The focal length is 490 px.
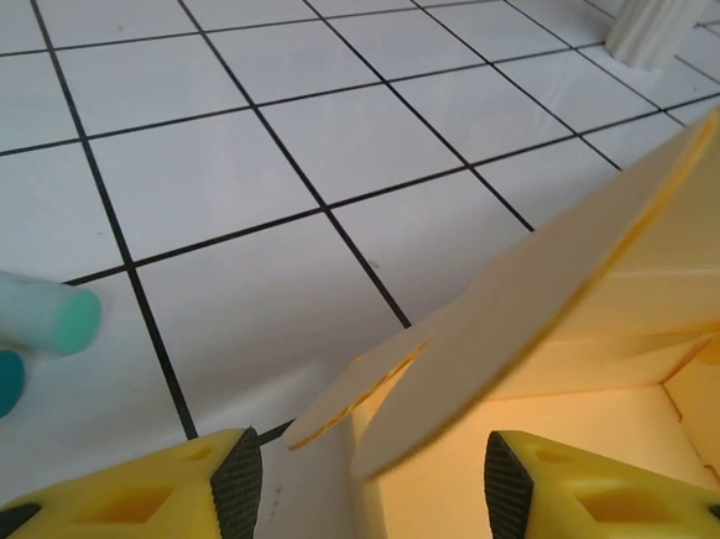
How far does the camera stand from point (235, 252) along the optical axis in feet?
0.771

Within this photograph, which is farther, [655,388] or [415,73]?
[415,73]

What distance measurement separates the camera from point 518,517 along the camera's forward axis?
0.074m

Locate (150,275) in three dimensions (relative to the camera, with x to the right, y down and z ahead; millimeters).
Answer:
(-94, 3, 220)

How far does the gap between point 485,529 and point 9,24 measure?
0.417 m

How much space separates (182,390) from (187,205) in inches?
4.02

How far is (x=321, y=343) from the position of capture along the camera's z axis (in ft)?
0.688

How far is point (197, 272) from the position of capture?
0.225 meters

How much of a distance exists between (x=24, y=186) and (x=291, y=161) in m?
0.135

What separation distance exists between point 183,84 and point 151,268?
6.04 inches

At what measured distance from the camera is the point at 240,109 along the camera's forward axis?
30.8cm

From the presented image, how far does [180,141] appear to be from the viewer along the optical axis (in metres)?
0.281

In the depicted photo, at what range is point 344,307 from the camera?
223mm

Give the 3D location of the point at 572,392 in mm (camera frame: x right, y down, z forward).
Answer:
(91, 53, 208)

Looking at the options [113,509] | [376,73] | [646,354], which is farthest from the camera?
[376,73]

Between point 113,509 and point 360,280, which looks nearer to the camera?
point 113,509

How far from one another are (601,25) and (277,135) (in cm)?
37.2

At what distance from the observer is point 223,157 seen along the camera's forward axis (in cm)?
27.7

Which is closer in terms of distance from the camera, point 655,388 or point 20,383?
point 20,383

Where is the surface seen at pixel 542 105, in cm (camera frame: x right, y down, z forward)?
(13.6, -12.2, 36.2)

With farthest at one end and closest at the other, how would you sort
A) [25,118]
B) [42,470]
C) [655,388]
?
[25,118]
[655,388]
[42,470]

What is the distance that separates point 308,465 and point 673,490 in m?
0.133

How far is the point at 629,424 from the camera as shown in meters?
0.202
